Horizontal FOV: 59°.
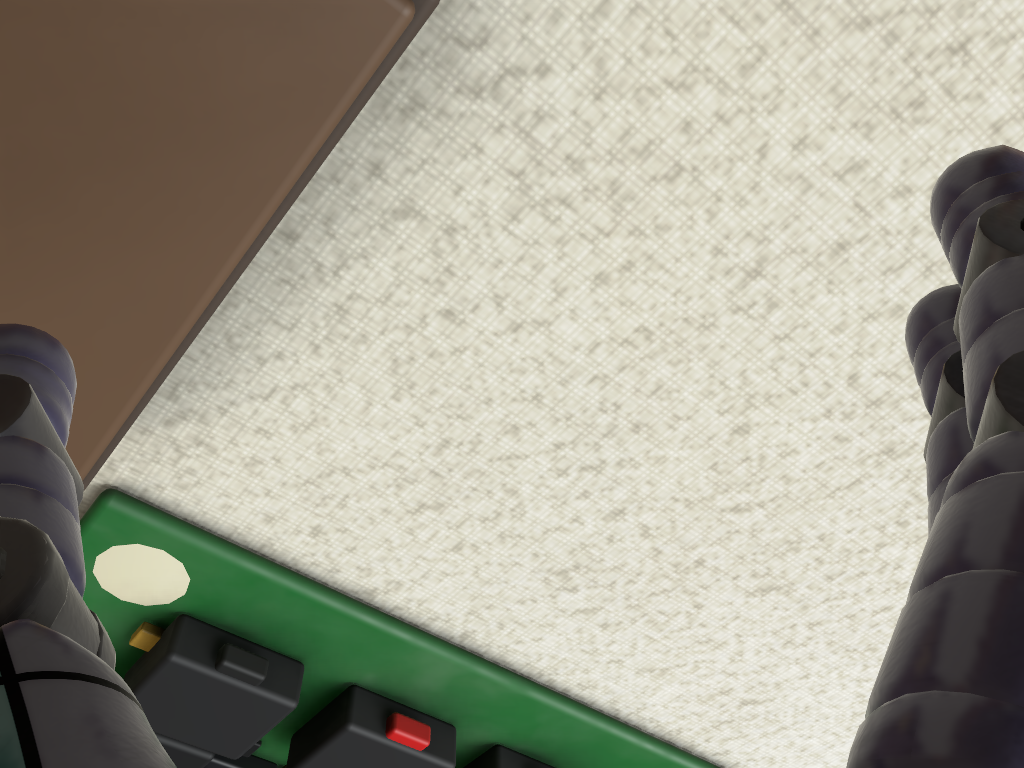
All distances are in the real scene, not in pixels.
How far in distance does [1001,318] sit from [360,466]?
0.916 ft

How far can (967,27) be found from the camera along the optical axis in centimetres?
23.9

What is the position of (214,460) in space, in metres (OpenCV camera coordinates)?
(-0.106, 0.027, 0.324)

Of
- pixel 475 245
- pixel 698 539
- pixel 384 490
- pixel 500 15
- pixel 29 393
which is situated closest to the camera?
pixel 29 393

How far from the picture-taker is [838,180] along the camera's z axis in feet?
0.870

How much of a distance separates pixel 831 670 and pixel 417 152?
1.004 ft

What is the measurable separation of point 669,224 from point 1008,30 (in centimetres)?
10.1

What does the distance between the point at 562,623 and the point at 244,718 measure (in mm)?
136

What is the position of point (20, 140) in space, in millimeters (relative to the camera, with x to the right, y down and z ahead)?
(-107, -53, 198)

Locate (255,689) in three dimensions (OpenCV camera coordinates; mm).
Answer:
(-102, 121, 359)

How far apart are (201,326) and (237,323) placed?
53 millimetres

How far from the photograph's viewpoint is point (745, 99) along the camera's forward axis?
0.249 metres

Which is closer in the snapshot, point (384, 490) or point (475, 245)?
point (475, 245)

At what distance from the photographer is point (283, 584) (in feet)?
1.159

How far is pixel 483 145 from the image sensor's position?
25.5 centimetres

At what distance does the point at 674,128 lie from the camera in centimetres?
25.4

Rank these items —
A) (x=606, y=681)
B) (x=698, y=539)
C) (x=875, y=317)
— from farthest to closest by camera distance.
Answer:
1. (x=606, y=681)
2. (x=698, y=539)
3. (x=875, y=317)

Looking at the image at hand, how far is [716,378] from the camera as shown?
309 millimetres

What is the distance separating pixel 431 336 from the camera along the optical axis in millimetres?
294

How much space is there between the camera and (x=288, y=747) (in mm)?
423

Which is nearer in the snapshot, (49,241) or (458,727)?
(49,241)

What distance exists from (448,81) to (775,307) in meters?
0.126

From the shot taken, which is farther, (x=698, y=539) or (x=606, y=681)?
(x=606, y=681)
